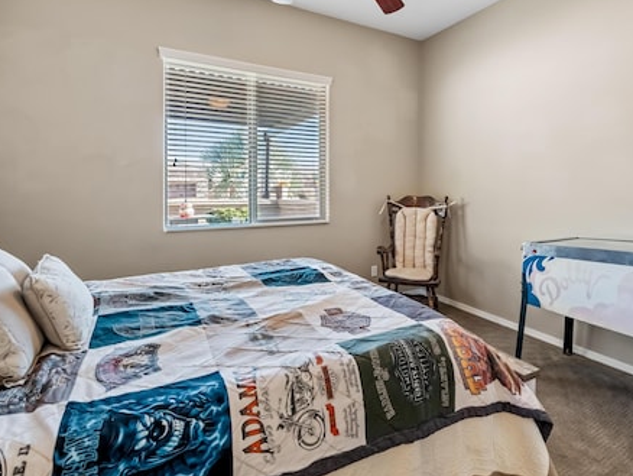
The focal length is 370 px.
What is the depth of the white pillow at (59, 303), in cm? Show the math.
Endpoints: (36, 263), (88, 347)
Actual size ~ 34.1 cm
Apparent size = sqrt((88 - 36)**2 + (347 - 263)**2) = 99 px
Depth = focal length * actual size / apparent size = 370 * 34.1 / 99 = 127.4 cm
